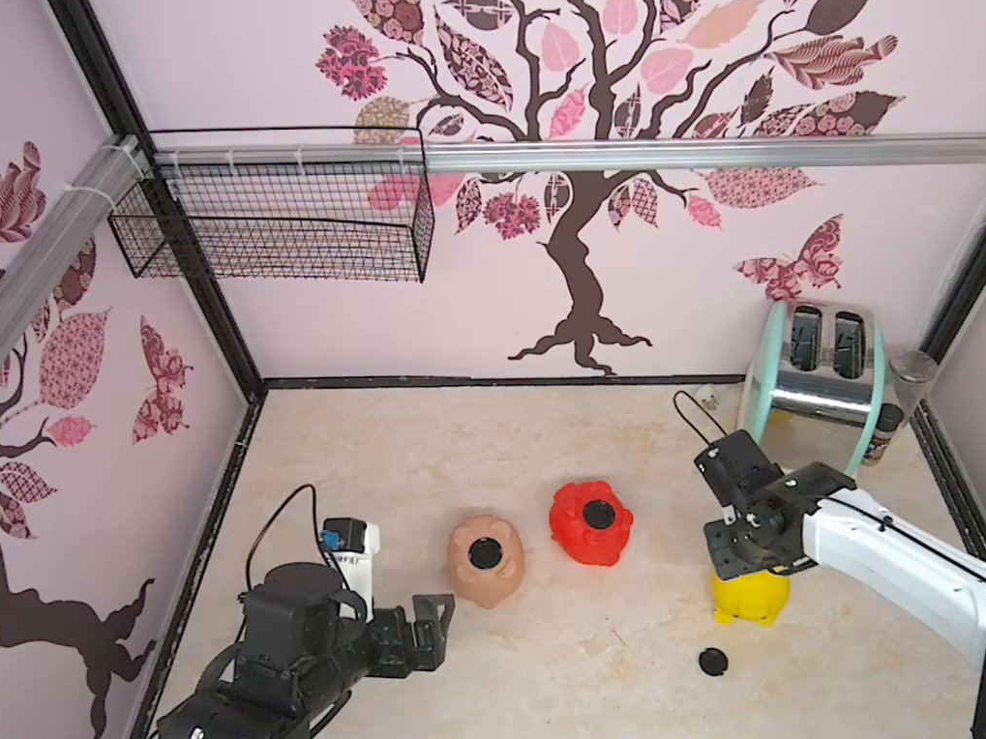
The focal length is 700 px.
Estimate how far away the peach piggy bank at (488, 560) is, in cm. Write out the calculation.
Endpoints: (488, 513), (488, 607)
Real size ≈ 12.9 cm
Size in pixels = 607 − 513 = 94 px
Distance from the camera = focal length × real size / size in pixels = 700 × 12.9 / 94 = 96.1 cm
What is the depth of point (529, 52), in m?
0.864
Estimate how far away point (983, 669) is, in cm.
47.1
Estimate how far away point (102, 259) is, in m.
0.854
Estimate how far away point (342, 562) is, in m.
0.619
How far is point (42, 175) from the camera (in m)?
0.764
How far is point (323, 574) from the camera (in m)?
0.553
